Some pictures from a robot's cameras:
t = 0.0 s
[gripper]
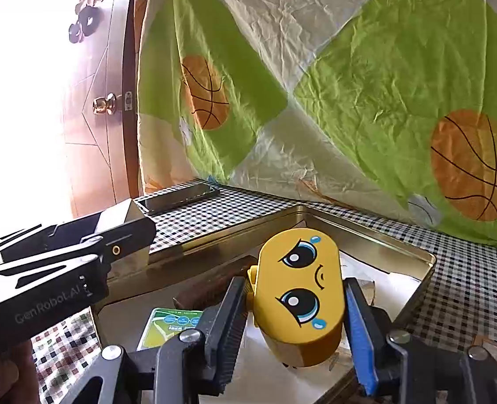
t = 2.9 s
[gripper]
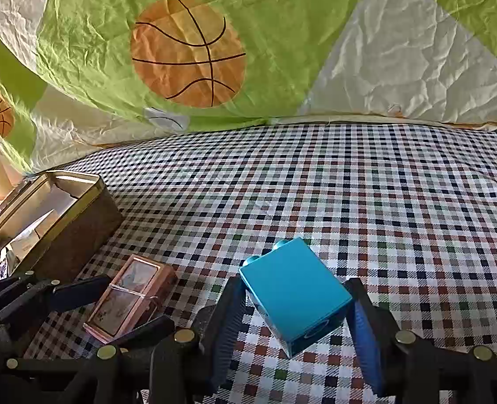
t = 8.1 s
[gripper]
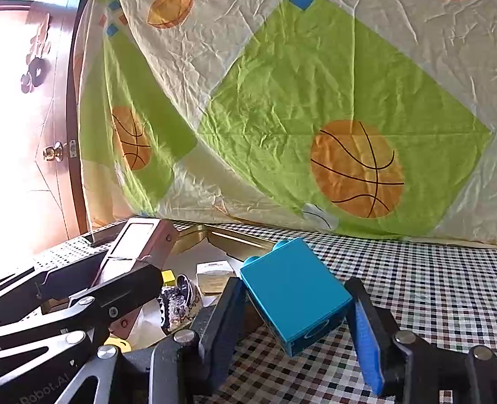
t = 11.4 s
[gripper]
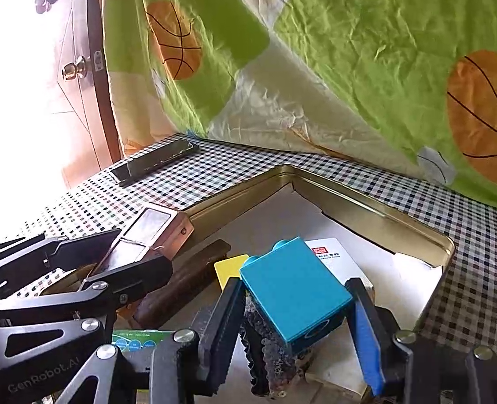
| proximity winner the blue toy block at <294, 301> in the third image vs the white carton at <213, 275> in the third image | The blue toy block. |
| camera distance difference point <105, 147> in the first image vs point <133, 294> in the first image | 54.2 cm. |
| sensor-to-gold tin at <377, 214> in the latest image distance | 22.3 cm. |
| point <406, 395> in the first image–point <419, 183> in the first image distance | 37.8 cm. |
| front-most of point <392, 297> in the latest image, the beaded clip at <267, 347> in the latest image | The beaded clip at <267, 347> in the latest image. |
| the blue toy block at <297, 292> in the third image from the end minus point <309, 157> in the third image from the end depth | -18.5 cm. |
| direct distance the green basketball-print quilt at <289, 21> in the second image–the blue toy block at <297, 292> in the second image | 28.5 cm. |
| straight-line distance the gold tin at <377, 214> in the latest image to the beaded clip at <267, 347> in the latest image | 15.5 cm. |
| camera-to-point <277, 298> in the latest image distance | 9.8 cm. |
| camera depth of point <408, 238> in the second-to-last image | 40.2 cm. |
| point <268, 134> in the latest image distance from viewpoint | 42.9 cm. |
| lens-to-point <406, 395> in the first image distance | 4.4 cm. |
